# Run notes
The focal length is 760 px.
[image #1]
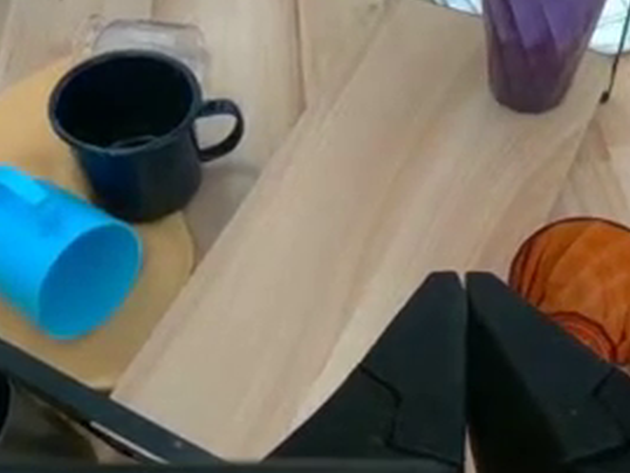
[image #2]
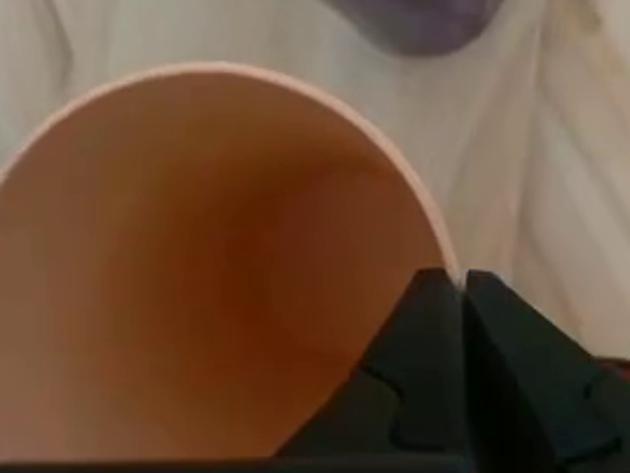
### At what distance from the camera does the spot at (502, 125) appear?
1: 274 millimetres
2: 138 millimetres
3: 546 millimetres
1

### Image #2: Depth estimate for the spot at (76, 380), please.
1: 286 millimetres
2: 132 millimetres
2

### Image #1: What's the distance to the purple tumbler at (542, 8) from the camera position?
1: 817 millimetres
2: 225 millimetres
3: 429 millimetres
3

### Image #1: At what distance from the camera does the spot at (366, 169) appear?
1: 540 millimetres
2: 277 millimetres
1

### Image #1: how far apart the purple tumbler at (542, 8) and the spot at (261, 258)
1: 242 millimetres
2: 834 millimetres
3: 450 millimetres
1

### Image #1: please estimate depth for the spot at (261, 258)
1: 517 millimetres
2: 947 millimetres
1

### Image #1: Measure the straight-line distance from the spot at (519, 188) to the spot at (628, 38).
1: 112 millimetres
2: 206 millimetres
2

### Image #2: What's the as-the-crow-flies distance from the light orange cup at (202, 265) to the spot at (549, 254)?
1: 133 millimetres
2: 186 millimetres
2

